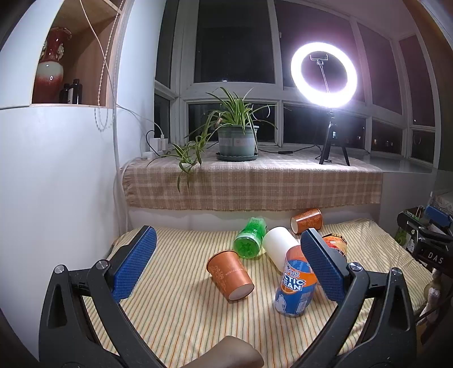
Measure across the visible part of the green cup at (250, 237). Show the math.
Real size: about 5.9 cm
Edge pixels: (239, 232), (262, 243)
Size in the image = sqrt((262 - 239)^2 + (243 - 232)^2) = 25 px
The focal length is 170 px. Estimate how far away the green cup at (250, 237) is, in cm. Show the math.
Distance from the camera = focal length * real size / size in the image = 170 * 5.9 / 25 = 40.1 cm
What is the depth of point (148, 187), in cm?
50.2
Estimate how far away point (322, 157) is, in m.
0.53
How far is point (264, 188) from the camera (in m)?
0.50
